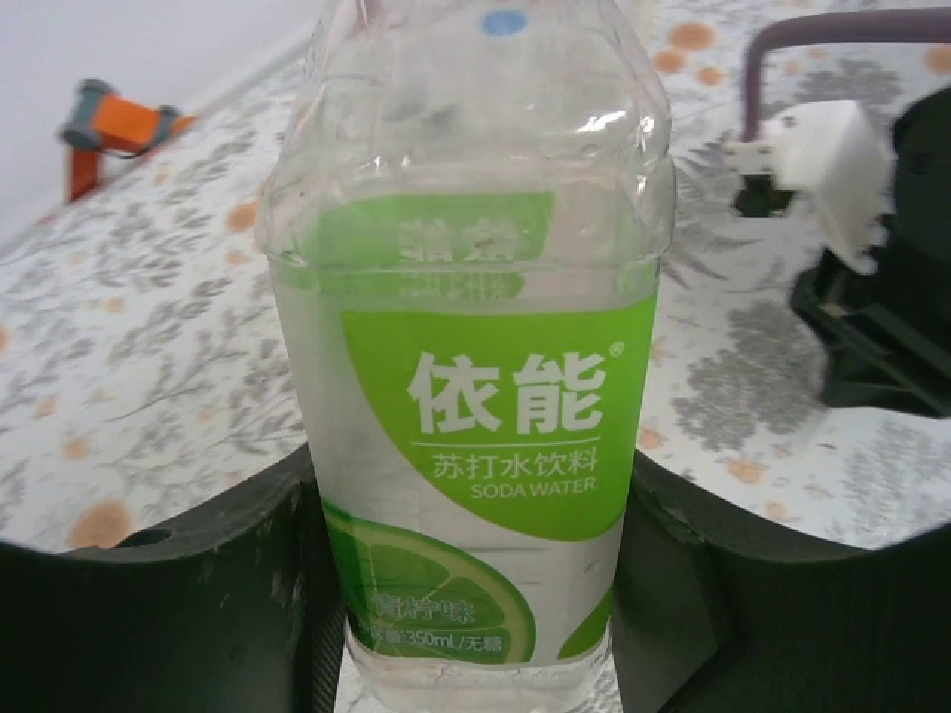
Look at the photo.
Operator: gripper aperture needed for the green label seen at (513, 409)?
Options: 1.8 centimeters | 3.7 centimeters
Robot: 3.7 centimeters
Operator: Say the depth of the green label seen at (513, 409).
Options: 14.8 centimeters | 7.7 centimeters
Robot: 7.7 centimeters
